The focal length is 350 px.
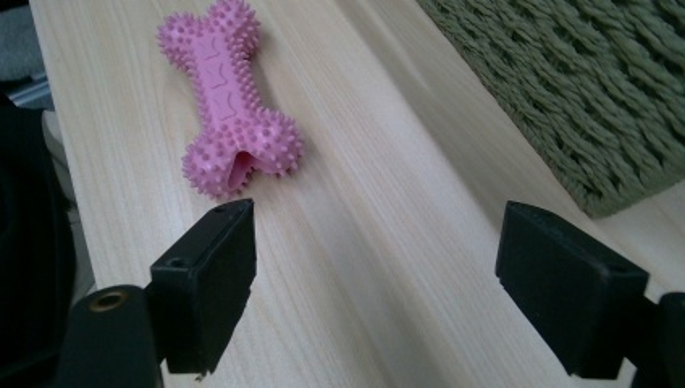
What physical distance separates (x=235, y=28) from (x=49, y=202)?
0.677 feet

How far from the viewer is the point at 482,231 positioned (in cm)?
16.4

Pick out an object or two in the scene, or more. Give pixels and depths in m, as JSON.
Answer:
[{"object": "toy", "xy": [226, 96], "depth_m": 0.173}]

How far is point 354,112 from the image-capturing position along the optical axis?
0.196 m

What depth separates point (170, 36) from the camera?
0.630ft

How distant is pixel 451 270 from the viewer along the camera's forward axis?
15.9 centimetres

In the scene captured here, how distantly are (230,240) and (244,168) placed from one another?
10.4 cm

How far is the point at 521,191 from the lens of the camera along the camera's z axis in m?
0.169

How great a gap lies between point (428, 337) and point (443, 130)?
0.337 ft

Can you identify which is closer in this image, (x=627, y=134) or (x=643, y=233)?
(x=627, y=134)

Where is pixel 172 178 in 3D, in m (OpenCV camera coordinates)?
(-0.093, -0.008, 0.191)

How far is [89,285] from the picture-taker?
0.254 meters

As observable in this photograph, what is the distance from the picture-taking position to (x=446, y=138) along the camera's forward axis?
0.184 meters

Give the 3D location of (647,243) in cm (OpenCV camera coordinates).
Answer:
(13.5, 2.2, 15.5)

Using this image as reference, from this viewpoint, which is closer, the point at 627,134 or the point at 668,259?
the point at 627,134

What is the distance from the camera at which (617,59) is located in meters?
0.119

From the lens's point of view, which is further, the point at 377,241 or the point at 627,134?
the point at 377,241
